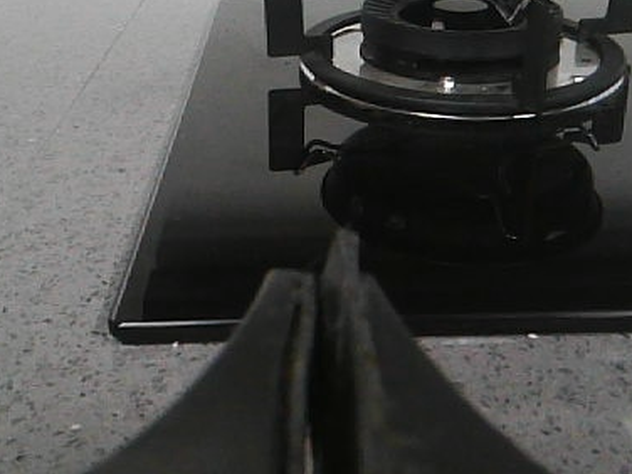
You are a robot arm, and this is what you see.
1. Check whether the distance from the camera to pixel [360, 246] exceeds 680mm. Write 1 for yes and 0 for no.
0
2. Say how much deeper pixel [392, 300] sits than pixel [321, 451].
The gap is 164mm.
3. Which of pixel [395, 397] and pixel [510, 357] is at the front, depth-wise?
The closer one is pixel [395, 397].
4. Please tell me the depth of pixel [483, 326] as seen from the camera.
It's about 258mm away.
